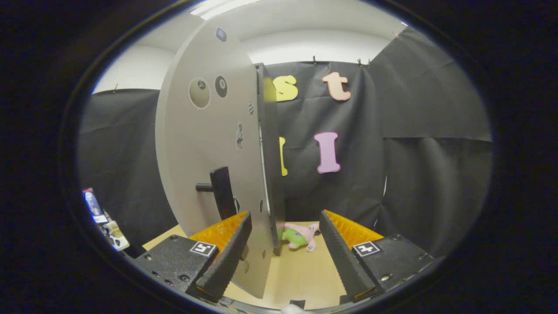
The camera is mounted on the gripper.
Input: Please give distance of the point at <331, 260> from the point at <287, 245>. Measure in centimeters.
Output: about 27.3 centimeters
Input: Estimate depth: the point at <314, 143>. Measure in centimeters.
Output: about 99.8 centimeters
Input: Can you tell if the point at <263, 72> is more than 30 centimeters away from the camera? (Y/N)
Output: Y
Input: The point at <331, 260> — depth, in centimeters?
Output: about 48.9 centimeters
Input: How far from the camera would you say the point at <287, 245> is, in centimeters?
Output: about 67.4 centimeters
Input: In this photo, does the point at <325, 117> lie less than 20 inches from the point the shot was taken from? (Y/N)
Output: N
